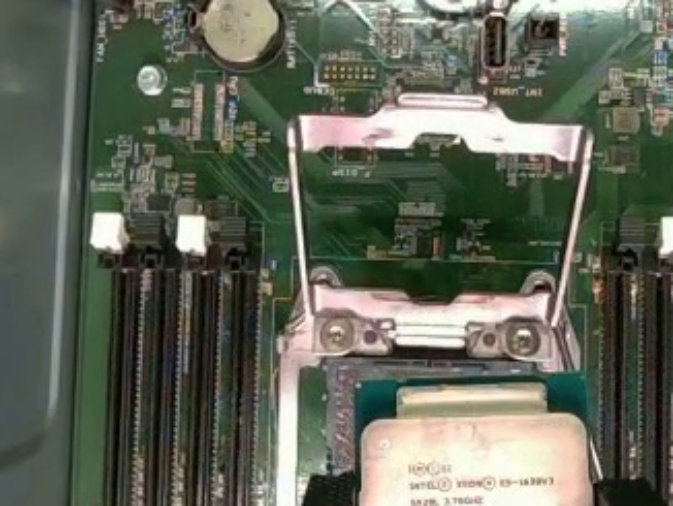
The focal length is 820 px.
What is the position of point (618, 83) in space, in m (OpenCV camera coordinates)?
(0.073, -0.044, 0.204)

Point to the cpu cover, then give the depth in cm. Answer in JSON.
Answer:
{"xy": [436, 199], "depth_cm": 20.9}

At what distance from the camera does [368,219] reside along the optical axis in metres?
0.21

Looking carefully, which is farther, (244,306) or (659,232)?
(244,306)

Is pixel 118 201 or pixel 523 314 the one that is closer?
pixel 523 314

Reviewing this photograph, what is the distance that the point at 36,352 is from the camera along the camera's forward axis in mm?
205

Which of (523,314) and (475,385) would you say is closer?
(475,385)

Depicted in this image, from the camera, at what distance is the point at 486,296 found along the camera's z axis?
0.20m

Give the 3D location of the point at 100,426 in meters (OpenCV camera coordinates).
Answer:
(-0.059, 0.043, 0.218)

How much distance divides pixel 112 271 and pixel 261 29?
0.236 ft

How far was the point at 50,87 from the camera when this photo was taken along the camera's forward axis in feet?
0.67

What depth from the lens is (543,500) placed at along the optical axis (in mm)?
147

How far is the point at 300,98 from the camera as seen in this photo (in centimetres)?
21.3

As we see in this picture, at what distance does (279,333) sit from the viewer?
21.3 centimetres

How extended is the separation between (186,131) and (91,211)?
0.03m

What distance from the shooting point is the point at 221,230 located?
0.661 ft

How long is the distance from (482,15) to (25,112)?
4.48 inches

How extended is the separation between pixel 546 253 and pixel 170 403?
10.3cm
